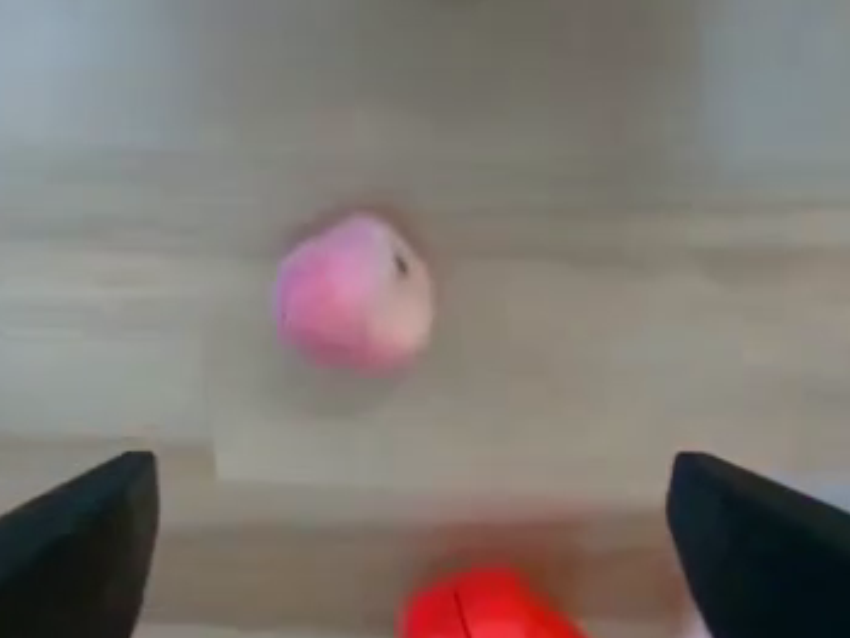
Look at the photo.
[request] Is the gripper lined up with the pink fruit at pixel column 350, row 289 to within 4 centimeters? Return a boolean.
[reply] True
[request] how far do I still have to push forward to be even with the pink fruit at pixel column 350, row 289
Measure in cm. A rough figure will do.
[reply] 6 centimeters ahead.
